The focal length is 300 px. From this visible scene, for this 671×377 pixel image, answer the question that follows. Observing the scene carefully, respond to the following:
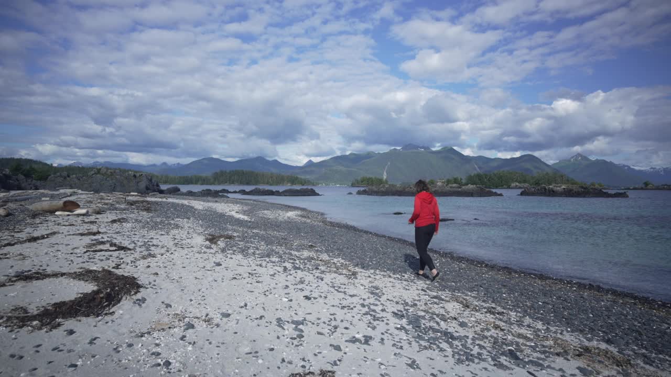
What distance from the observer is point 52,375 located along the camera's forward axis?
443cm

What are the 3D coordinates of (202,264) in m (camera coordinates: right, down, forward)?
(-4.77, 2.74, 10.84)

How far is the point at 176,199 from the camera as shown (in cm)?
4459

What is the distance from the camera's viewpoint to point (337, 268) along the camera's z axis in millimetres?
12672

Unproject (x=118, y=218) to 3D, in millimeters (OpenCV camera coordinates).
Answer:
(-13184, 1797, 18328)

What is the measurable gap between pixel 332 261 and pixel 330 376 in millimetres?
8719

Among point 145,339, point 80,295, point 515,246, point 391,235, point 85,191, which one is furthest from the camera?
point 85,191

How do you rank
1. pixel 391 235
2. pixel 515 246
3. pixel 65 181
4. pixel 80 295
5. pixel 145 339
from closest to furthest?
pixel 145 339 → pixel 80 295 → pixel 515 246 → pixel 391 235 → pixel 65 181

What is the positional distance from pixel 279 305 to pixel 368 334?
8.38 ft

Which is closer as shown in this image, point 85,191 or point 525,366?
point 525,366

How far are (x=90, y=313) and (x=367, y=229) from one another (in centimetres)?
2678

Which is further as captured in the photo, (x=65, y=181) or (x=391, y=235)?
(x=65, y=181)

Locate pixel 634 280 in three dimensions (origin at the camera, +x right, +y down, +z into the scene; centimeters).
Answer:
(1506, 464, 1524)

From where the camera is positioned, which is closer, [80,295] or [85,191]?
[80,295]

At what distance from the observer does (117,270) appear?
9070 millimetres

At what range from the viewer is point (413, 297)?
9797 millimetres

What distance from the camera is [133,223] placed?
17.1m

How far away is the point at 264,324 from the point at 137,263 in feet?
19.2

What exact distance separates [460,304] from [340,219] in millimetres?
31595

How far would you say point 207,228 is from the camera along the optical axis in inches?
756

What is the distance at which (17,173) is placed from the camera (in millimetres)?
61625

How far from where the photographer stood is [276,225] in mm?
25375

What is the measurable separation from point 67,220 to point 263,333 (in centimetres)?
1558
